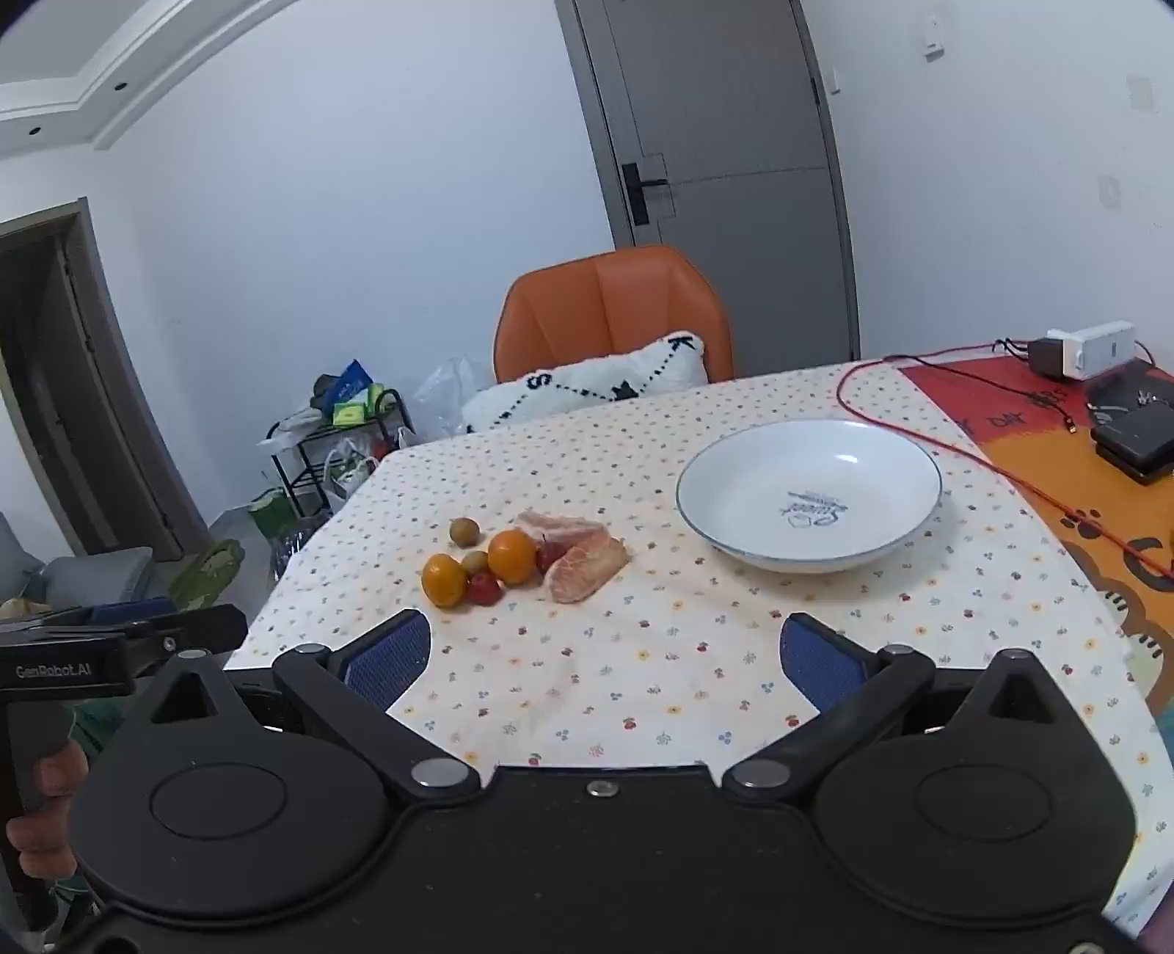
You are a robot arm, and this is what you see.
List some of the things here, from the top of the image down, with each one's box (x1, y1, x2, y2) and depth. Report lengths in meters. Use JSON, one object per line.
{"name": "gray door", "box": [574, 0, 853, 376], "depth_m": 1.684}
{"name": "orange leather chair", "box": [494, 246, 734, 382], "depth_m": 1.111}
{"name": "white black pillow", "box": [463, 332, 708, 432], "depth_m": 1.031}
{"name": "black electronic device", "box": [1027, 337, 1068, 382], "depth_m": 0.515}
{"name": "black metal rack", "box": [266, 388, 414, 517], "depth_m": 2.120}
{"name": "white enamel plate", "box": [677, 420, 942, 574], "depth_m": 0.429}
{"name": "peeled pomelo segment", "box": [514, 509, 610, 547], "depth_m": 0.448}
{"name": "small brown fruit", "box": [450, 517, 481, 547], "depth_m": 0.492}
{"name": "peeled pomelo segment", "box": [546, 534, 630, 603], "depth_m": 0.408}
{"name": "red fruit", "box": [536, 539, 569, 576], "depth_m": 0.430}
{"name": "small brown fruit", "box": [461, 550, 489, 578], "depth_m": 0.432}
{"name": "red fruit", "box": [465, 572, 503, 606], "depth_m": 0.411}
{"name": "black electronic device", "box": [59, 611, 1139, 954], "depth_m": 0.043}

